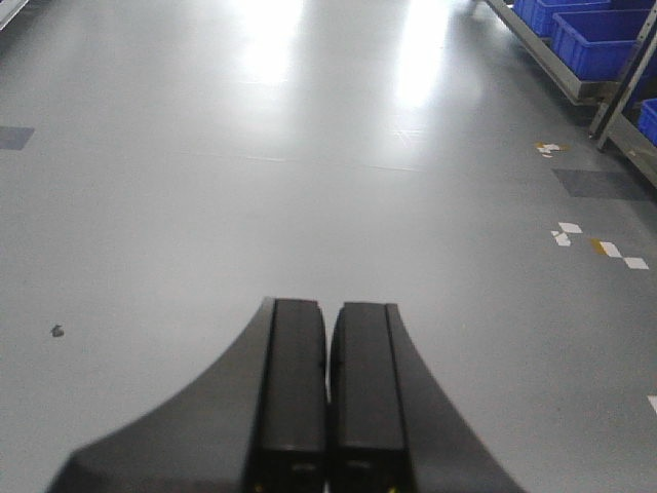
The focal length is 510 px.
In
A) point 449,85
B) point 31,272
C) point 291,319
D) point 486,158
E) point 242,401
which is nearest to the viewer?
point 242,401

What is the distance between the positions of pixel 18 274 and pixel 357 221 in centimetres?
99.1

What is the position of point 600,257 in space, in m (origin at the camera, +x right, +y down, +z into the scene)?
(0.905, 0.107, 1.631)

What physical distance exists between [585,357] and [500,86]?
173.8 centimetres

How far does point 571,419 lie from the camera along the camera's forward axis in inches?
45.63

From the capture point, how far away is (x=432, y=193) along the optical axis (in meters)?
1.854

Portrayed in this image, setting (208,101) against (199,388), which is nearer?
(199,388)

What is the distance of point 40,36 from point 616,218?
2719mm

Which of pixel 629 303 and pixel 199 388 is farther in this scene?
pixel 629 303

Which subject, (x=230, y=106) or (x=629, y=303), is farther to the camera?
(x=230, y=106)

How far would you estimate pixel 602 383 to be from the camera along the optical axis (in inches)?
49.16

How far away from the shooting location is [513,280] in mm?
1515

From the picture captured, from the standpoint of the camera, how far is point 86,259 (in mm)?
1418

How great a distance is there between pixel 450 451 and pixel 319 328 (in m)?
0.043

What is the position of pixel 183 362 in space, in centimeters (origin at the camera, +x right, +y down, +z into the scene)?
(-31.1, 32.2, 118.6)

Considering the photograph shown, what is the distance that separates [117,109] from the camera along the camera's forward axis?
2096mm

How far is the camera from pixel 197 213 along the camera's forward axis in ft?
5.338

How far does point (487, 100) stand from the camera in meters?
2.525

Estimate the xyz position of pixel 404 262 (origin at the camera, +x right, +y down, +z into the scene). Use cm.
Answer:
(26.8, 11.7, 153.9)

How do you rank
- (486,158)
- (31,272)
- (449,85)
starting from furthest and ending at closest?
(449,85), (486,158), (31,272)

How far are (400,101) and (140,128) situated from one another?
1.205m

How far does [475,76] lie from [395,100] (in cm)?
59.7

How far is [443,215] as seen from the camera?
175.3 cm
